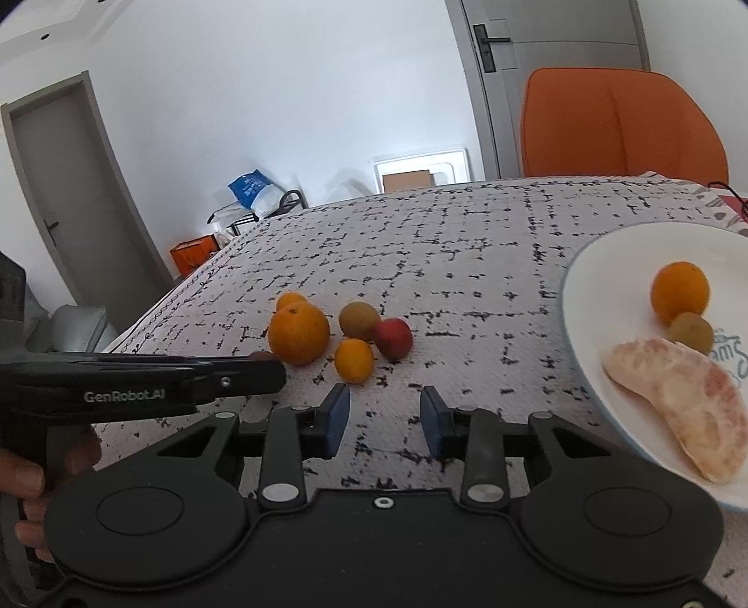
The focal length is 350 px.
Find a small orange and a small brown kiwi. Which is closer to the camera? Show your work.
Small orange: at (354, 358), depth ≈ 19.2 cm
Small brown kiwi: at (359, 317), depth ≈ 22.0 cm
Comparison: 19.2 < 22.0
Answer: small orange
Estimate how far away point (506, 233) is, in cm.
29.2
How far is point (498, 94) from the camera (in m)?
1.28
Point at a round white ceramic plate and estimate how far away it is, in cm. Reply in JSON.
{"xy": [606, 311], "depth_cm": 16.0}
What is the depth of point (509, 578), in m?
0.04
